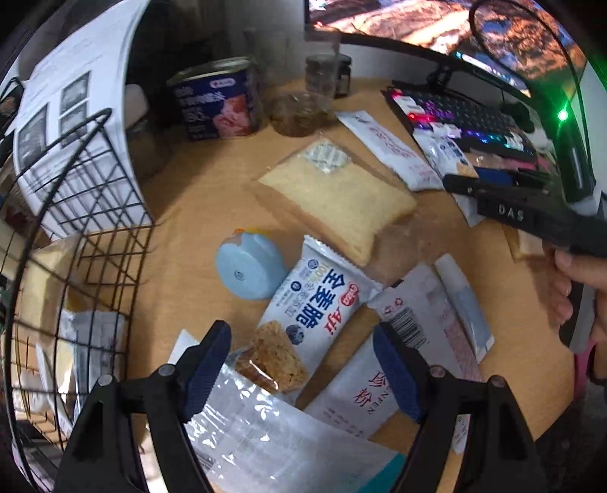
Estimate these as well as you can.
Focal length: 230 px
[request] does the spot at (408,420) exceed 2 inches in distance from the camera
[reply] Yes
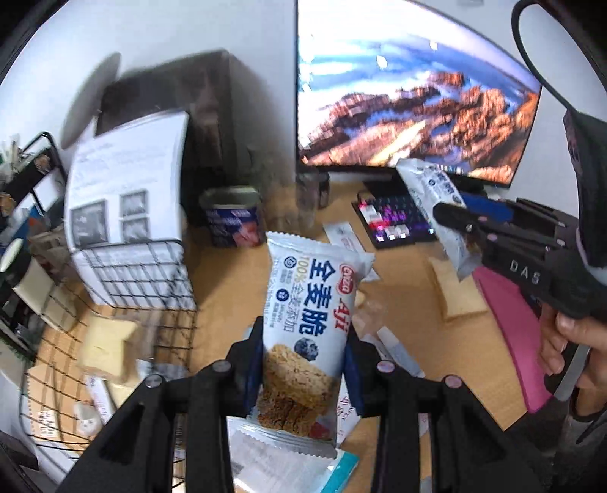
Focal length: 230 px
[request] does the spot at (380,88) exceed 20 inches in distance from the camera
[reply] No
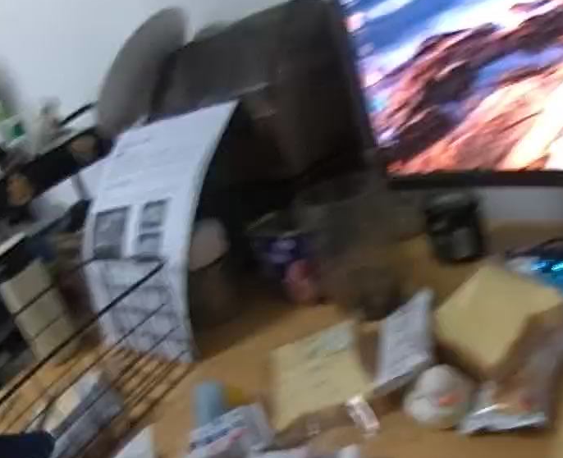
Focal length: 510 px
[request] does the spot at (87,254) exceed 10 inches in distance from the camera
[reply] Yes
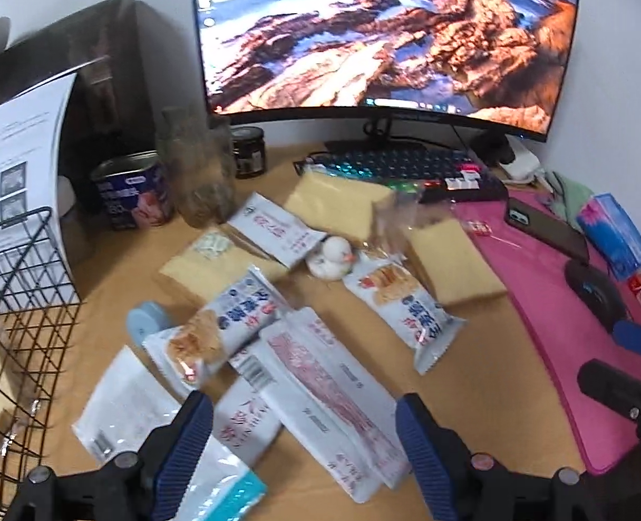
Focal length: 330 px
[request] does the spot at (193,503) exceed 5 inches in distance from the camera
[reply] Yes
